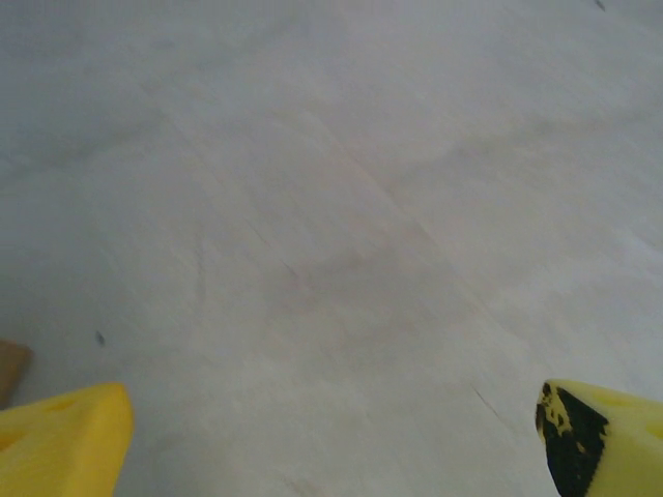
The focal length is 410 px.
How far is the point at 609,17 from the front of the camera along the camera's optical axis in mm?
225

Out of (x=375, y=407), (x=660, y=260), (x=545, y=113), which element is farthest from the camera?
(x=545, y=113)

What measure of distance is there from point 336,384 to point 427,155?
0.109 m

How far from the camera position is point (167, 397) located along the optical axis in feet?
0.470

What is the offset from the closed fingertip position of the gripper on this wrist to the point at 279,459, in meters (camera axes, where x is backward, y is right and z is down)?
(-0.041, -0.017, 0.034)

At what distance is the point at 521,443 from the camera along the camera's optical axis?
0.439 ft

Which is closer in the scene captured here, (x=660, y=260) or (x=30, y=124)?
(x=660, y=260)

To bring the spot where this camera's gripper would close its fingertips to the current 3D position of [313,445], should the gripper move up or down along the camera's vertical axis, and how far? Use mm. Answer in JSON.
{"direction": "down", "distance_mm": 30}

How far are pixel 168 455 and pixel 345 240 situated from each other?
0.100 metres

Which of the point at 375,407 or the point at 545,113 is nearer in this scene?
the point at 375,407

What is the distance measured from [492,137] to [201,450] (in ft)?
0.586

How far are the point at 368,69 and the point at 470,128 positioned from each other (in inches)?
2.46

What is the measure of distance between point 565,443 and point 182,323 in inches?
5.00

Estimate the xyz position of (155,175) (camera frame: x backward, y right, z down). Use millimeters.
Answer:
(-186, -78, -34)

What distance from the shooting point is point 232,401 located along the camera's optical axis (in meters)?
0.142

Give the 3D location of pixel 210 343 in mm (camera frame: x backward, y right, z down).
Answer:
(-151, -43, 35)

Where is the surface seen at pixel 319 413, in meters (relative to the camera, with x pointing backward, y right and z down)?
(-0.140, -0.002, 0.056)

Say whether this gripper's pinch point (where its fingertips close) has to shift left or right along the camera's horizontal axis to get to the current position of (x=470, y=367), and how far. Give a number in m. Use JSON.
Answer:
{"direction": "right", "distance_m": 0.050}

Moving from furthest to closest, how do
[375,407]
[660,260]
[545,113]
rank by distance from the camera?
[545,113] → [660,260] → [375,407]

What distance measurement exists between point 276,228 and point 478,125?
4.28 inches

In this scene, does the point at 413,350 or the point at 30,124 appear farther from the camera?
the point at 30,124

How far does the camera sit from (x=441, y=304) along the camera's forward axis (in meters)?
0.156

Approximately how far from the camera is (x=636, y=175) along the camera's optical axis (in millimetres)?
179

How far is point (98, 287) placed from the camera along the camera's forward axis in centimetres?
16.2

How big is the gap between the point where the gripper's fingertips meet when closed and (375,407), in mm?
53

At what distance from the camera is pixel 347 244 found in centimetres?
16.8

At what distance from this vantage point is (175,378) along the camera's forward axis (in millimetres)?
146
